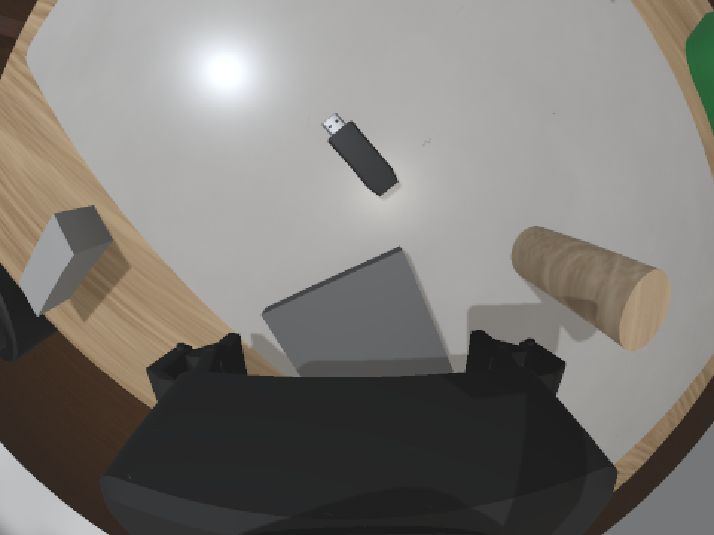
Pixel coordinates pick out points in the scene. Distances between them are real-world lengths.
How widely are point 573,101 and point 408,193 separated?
0.11 meters

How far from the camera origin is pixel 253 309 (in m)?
0.15

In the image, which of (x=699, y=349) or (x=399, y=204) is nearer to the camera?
(x=399, y=204)

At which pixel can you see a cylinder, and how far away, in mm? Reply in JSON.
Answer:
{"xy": [595, 284], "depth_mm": 83}

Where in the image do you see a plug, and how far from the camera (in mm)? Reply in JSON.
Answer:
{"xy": [360, 155], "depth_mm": 127}

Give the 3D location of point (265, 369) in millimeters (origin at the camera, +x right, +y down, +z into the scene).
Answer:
(-50, 56, 162)

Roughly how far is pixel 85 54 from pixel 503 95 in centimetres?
23.9

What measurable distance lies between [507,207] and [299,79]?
0.374 feet

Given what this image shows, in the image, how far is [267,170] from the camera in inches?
5.23

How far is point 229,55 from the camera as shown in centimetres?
11.6

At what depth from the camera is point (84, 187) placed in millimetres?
131

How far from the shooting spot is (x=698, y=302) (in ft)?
0.52

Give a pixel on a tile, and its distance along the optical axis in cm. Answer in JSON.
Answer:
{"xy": [360, 324], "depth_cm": 14.4}

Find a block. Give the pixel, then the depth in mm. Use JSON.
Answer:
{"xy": [63, 257], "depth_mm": 109}

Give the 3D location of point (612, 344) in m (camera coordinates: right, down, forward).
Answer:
(0.177, 0.054, 0.164)

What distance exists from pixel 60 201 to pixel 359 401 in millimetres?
210

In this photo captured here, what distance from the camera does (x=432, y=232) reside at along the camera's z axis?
5.58 inches

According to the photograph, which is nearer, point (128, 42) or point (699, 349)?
point (128, 42)

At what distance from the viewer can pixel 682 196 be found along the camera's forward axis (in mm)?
134

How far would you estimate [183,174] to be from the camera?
13.2cm
